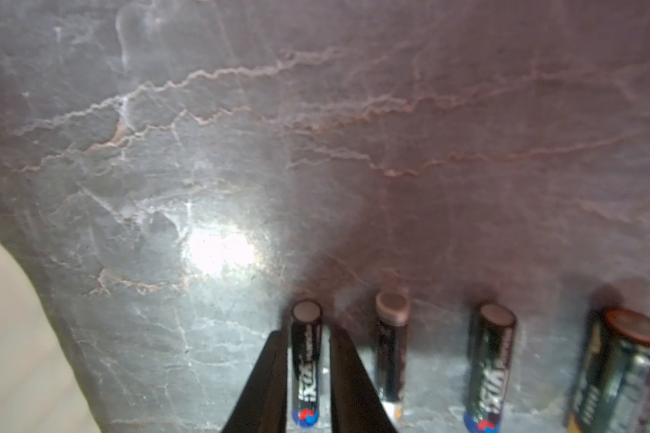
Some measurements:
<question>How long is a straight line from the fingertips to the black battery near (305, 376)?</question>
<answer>0.008 m</answer>
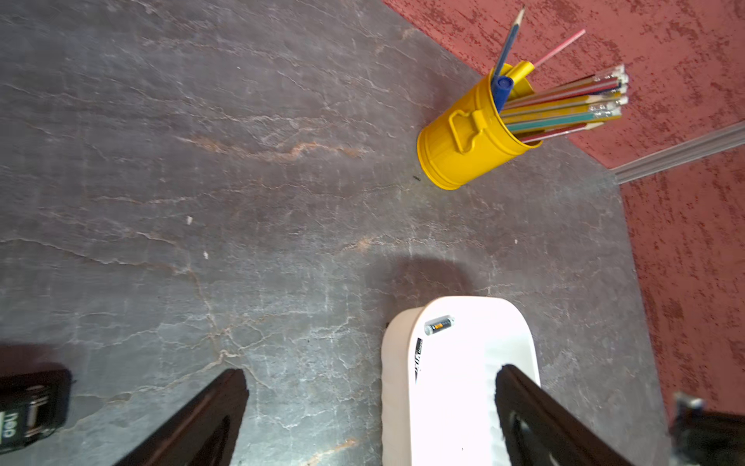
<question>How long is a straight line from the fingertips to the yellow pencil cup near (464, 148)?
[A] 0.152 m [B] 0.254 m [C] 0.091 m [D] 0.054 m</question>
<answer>[B] 0.254 m</answer>
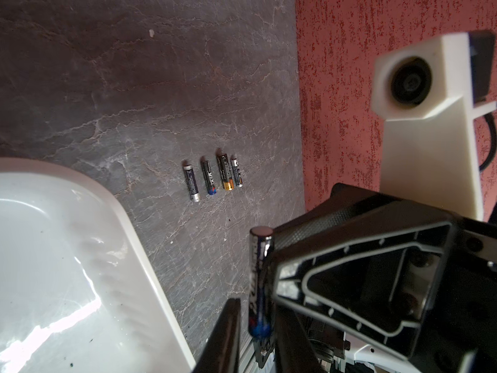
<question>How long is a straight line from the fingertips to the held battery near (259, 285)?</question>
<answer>0.020 m</answer>
